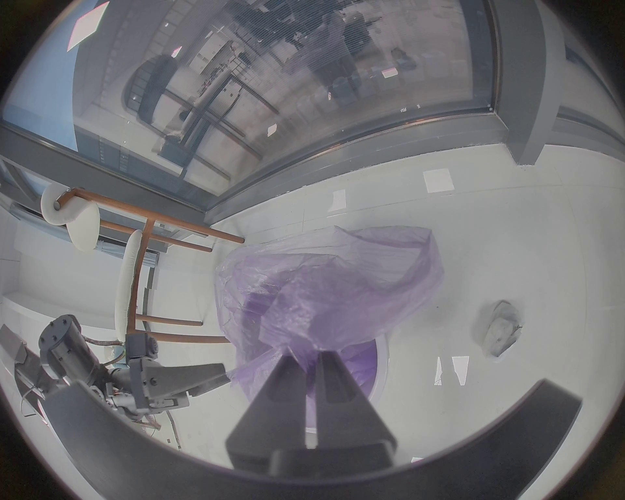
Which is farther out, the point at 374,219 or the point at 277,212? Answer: the point at 277,212
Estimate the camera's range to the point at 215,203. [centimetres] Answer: 89.9 centimetres
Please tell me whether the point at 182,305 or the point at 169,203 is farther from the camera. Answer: the point at 182,305
